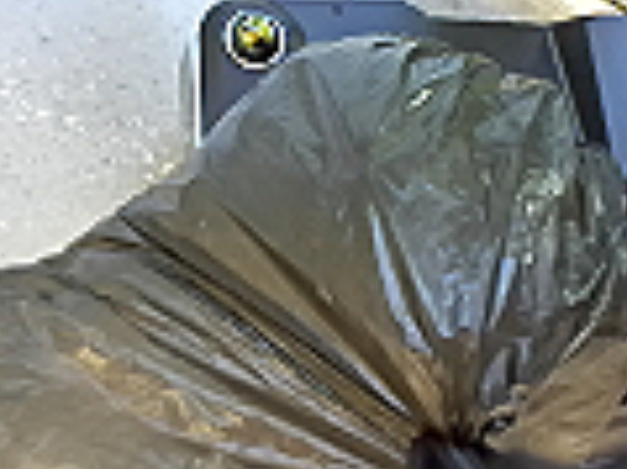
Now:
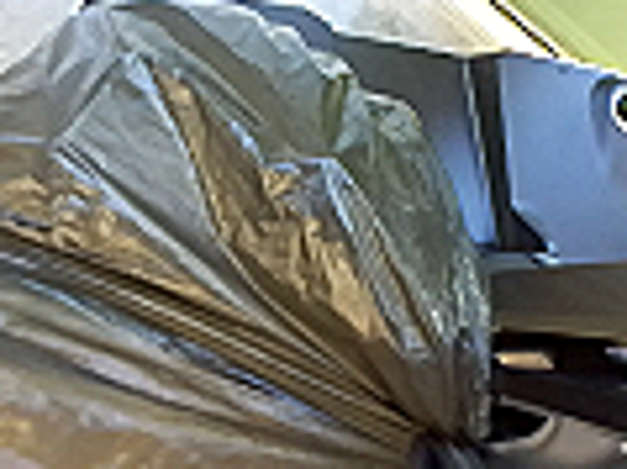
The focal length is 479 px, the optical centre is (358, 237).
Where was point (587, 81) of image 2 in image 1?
out of view
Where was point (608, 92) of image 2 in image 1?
out of view
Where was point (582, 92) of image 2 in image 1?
out of view
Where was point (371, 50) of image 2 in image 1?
[457, 29]
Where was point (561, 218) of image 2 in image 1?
out of view
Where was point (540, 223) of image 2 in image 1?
out of view
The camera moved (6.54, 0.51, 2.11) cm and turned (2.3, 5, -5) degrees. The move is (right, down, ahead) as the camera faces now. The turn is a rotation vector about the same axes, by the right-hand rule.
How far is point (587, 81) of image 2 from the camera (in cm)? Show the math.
In image 1: out of view, so can't triangulate
Depth ≈ 56.3 cm
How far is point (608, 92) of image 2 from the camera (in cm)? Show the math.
In image 1: out of view, so can't triangulate
Depth ≈ 57.1 cm
